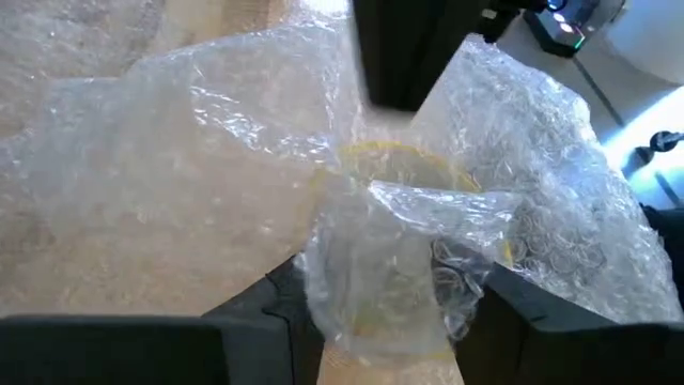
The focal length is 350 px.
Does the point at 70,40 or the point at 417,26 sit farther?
the point at 70,40

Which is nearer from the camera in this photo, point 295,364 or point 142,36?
point 295,364

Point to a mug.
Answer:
(412, 175)

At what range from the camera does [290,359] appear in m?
0.066

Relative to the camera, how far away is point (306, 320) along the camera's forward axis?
7.5cm

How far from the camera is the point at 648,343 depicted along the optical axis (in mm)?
39

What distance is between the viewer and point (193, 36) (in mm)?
335

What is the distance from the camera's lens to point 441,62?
9.7 centimetres

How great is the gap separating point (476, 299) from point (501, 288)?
0.034ft

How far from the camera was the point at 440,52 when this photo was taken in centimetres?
9.5

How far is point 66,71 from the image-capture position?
265mm

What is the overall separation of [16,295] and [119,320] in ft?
0.675

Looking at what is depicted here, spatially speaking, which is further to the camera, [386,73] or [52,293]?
[52,293]

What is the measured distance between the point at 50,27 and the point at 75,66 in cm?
5.1

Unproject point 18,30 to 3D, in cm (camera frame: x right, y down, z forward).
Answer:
(-25.8, -13.1, 27.1)

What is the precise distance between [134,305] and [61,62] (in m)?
0.212

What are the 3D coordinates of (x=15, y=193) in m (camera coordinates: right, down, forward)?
(-0.197, -0.002, 0.204)

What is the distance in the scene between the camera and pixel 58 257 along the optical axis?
0.192 meters
